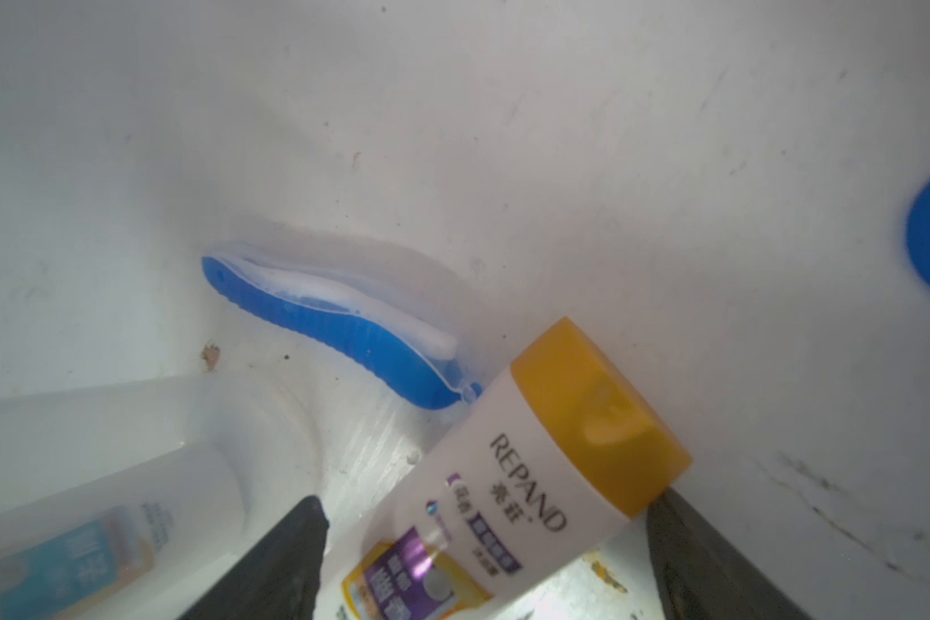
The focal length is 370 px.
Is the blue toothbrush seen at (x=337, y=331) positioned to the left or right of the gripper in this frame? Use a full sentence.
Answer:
To reach the blue toothbrush seen at (x=337, y=331), the hand has to go left.
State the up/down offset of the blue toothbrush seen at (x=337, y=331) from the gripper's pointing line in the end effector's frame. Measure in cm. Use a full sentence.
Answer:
In the end effector's frame, the blue toothbrush seen at (x=337, y=331)'s up/down displacement from the approach line is 2.9 cm up.
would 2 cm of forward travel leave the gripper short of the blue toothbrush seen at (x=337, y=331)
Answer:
yep
